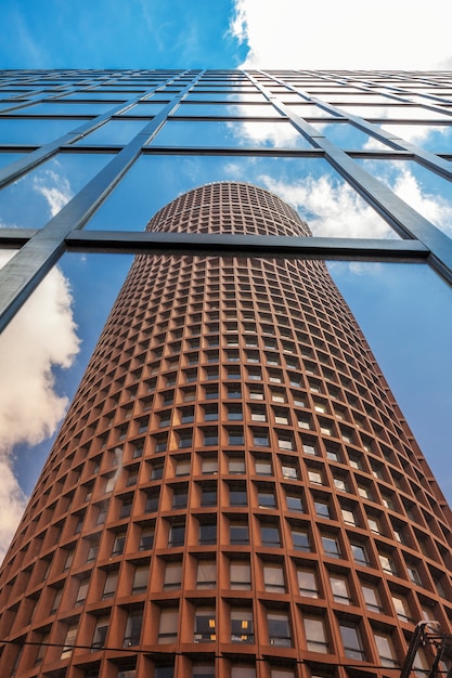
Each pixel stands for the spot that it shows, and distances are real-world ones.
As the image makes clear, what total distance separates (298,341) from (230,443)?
42.6 feet

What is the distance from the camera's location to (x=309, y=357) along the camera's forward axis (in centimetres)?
3384

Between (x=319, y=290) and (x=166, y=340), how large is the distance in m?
19.3

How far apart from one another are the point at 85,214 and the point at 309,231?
1483mm

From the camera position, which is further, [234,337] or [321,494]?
[234,337]

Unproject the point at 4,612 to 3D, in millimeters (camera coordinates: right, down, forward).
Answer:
(-11521, 14260, 21250)

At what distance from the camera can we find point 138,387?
31094 mm

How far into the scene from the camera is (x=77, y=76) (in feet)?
39.5

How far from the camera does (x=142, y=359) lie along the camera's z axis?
34562 millimetres

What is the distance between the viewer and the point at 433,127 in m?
4.54

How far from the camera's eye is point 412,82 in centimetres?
935

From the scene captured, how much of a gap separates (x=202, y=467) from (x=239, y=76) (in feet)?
62.5

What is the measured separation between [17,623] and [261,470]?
13961 millimetres

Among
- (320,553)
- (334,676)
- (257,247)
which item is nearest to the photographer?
(257,247)

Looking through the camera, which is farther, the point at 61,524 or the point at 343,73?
the point at 61,524

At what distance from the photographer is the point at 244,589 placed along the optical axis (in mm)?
17250

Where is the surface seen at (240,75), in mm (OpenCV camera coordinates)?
(415, -7766, 12000)

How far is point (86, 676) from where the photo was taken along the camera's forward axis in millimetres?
15789

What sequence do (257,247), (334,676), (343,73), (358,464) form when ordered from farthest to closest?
(358,464) → (334,676) → (343,73) → (257,247)

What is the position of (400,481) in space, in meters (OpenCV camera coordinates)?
(11.63, 9.50, 27.17)

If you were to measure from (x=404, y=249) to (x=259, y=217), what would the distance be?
2015 inches

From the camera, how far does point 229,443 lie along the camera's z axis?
81.9 ft

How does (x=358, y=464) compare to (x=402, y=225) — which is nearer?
(x=402, y=225)
